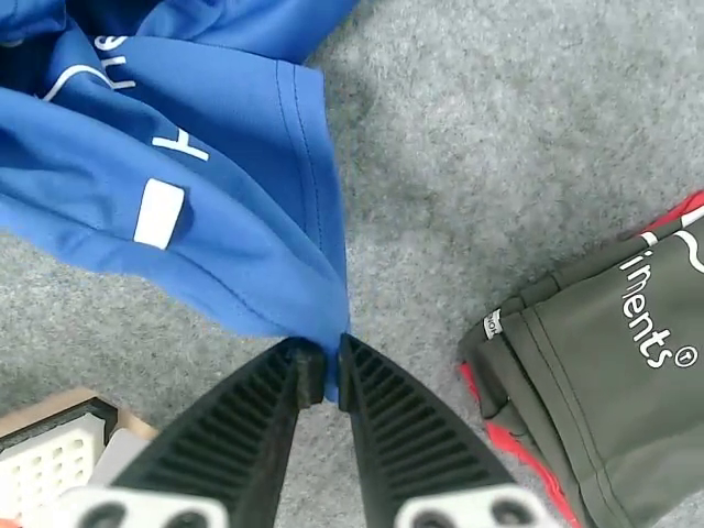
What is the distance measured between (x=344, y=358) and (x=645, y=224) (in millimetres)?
224

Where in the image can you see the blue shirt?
[199,144]

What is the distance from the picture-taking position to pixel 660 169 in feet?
0.875

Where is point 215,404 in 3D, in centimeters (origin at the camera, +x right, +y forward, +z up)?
(-3.0, 10.0, -2.8)

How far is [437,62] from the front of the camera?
23.6 centimetres

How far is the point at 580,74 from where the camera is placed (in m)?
0.247

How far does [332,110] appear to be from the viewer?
23.5 centimetres

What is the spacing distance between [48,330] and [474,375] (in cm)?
21.3

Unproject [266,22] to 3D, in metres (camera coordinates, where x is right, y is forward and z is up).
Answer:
(-0.037, 0.188, 0.091)

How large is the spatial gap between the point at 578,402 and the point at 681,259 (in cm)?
8.9

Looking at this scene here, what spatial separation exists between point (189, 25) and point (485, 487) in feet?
0.611

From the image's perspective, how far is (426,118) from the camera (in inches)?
9.53

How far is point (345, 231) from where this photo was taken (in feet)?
0.823

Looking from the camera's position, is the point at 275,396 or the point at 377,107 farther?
the point at 377,107

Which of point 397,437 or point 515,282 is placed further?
point 515,282

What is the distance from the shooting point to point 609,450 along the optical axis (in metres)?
0.266

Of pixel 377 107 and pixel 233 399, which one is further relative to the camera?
pixel 377 107

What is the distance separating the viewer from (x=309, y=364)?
0.402 feet
